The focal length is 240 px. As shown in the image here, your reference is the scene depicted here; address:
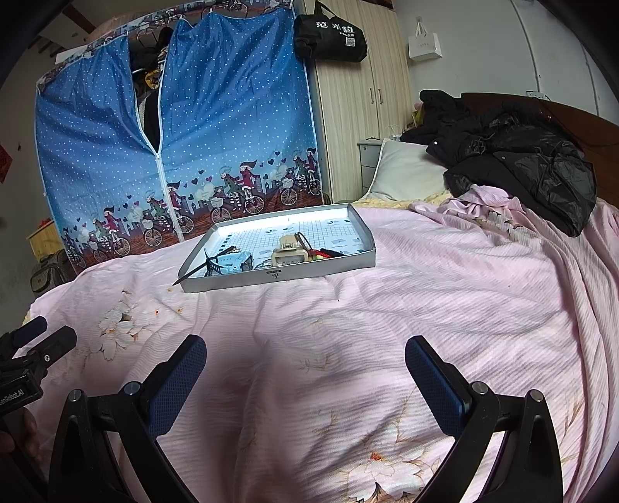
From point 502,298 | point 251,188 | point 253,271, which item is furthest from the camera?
point 251,188

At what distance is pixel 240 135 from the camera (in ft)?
3.046

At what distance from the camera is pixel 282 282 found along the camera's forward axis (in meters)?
0.382

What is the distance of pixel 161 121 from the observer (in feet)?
2.599

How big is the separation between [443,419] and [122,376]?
13.98 inches

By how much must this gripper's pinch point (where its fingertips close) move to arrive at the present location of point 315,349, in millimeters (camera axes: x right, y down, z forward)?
(10, 55, 132)

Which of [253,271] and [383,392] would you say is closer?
[383,392]

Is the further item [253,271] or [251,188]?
[251,188]

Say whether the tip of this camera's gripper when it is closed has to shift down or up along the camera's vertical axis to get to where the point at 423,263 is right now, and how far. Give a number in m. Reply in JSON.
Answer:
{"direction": "up", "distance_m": 0.047}

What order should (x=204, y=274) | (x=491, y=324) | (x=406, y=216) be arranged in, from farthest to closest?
(x=406, y=216)
(x=204, y=274)
(x=491, y=324)

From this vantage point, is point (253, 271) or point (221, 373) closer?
point (221, 373)

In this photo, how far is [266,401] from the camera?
186mm

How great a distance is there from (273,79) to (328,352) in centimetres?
116.6

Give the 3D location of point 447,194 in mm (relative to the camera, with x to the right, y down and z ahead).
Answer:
(460, -244, 644)

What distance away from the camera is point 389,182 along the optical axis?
0.800m

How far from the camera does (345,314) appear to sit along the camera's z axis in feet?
0.995

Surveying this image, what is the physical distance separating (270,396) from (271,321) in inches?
5.11

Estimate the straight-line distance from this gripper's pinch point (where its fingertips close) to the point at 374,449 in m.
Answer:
0.117

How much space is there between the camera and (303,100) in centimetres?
97.3

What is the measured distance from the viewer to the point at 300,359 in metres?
0.246

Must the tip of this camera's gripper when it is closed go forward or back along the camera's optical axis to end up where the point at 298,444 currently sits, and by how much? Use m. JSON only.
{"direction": "forward", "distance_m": 0.030}

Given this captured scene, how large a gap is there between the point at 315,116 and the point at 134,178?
3.162ft

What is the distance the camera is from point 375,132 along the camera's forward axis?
1198 mm

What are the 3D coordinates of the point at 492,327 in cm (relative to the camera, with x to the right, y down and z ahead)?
(20.9, 6.5, 20.0)

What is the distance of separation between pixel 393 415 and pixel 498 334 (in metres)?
0.141

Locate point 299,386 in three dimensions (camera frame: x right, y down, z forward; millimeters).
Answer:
(-6, 115, 214)

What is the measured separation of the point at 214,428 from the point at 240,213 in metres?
1.055
